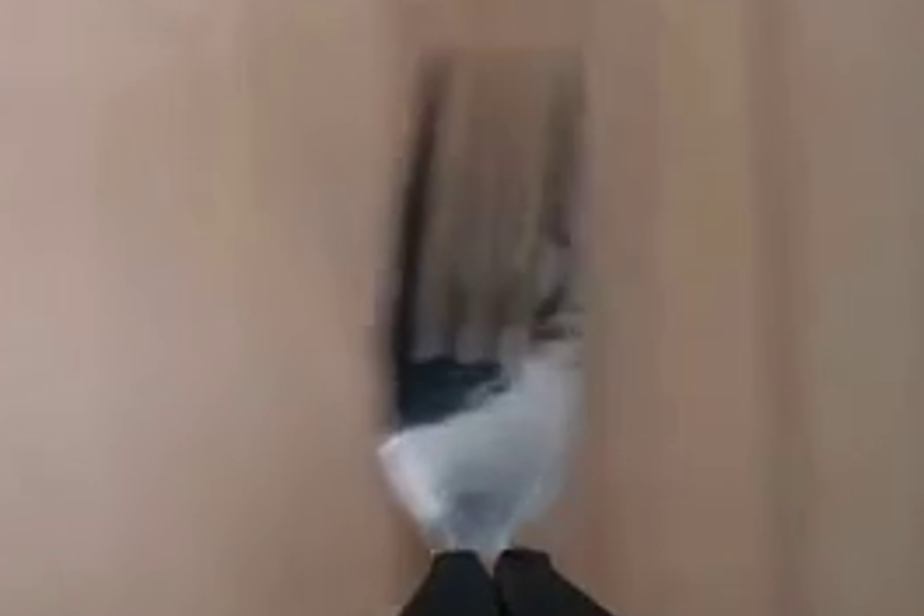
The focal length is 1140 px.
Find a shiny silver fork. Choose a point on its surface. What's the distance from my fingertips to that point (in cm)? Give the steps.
Where the fingertips would meet: pixel (503, 596), depth ≈ 10.9 cm
Shiny silver fork: pixel (484, 306), depth ≈ 14.1 cm
Forward = object depth - fingertip depth = 14.1 - 10.9 = 3.2 cm
Right of the fingertips ≈ 0.1 cm
Down from the fingertips ≈ -3.0 cm
Total distance = √(forward² + right² + down²) = √(3.2² + 0.1² + (-3.0)²) = 4.4 cm
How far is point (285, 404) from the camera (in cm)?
14.0
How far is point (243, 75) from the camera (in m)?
0.144
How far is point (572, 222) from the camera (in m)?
0.145
